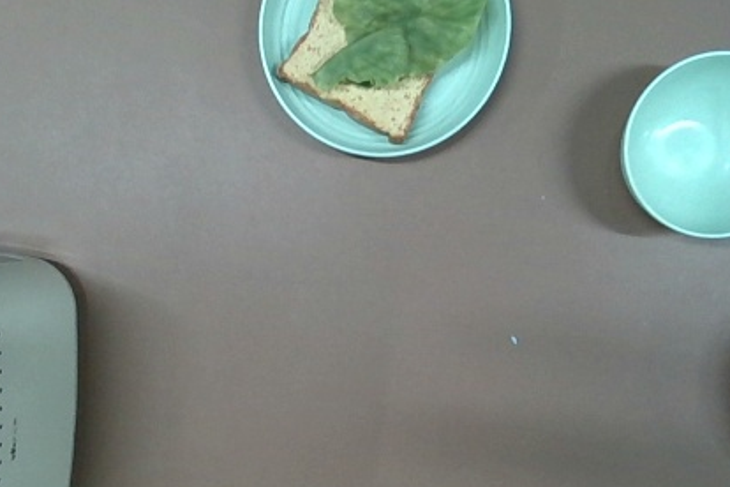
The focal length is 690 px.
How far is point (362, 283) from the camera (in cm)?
58.1
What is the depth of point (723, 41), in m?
0.536
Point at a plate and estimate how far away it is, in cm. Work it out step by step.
Pixel: (462, 87)
Opposite edges: (260, 28), (510, 28)
Span in the image = 510 − 260 = 250 px
True span ≈ 19.8 cm
Distance = focal length × true span ÷ span in the image = 690 × 19.8 ÷ 250 = 54.6 cm
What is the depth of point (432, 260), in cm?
57.4
